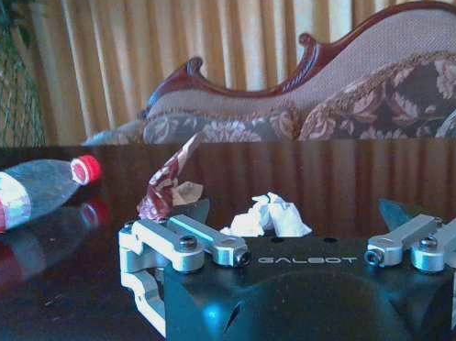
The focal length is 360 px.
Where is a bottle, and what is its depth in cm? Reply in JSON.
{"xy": [29, 191], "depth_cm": 35.2}
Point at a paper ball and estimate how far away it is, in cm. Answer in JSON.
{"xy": [268, 215], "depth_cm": 31.4}
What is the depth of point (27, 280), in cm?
28.3
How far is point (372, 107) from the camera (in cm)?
143.7
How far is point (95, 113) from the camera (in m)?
2.512
